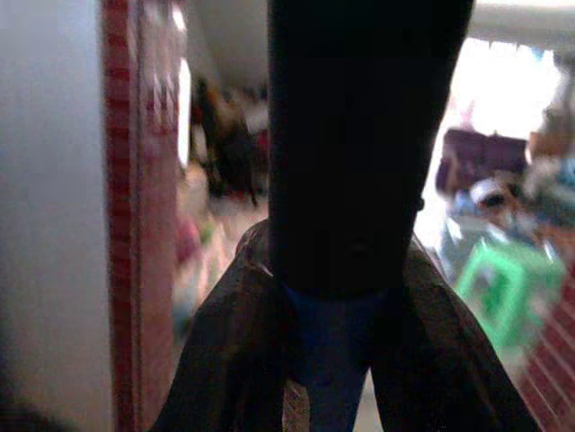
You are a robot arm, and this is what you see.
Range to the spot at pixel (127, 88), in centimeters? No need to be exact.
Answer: 60 cm
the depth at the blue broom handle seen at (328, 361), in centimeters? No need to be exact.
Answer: 7 cm
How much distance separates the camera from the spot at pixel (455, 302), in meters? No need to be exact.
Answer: 0.07 m
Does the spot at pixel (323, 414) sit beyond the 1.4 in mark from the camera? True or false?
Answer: true
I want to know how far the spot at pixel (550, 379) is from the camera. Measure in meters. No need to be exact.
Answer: 0.77 m
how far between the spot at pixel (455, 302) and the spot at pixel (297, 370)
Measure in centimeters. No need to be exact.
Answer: 3 cm
